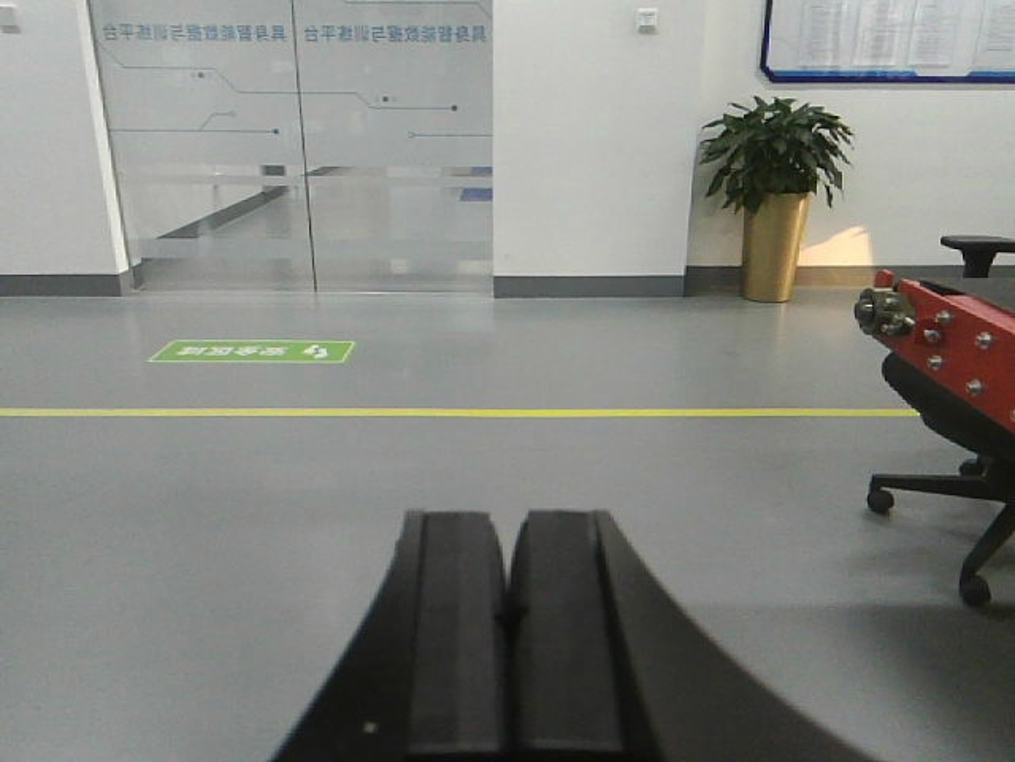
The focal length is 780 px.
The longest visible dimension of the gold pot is 0.52 m.
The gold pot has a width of 0.25 m.
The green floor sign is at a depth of 3.10 m.
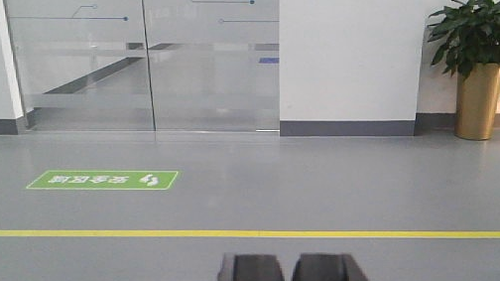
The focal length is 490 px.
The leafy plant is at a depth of 2.97 m.
